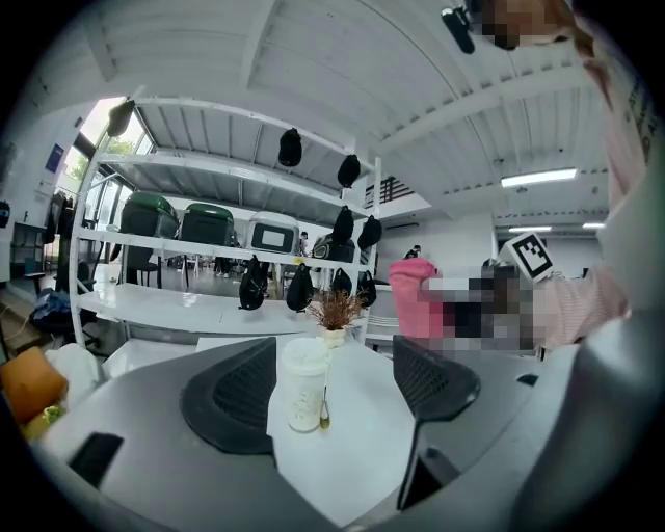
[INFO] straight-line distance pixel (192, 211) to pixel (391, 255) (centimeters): 500
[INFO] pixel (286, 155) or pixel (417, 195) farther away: pixel (417, 195)
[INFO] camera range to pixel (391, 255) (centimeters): 493
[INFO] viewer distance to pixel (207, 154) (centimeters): 97
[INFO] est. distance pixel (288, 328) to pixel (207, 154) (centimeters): 157
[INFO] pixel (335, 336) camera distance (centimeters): 61
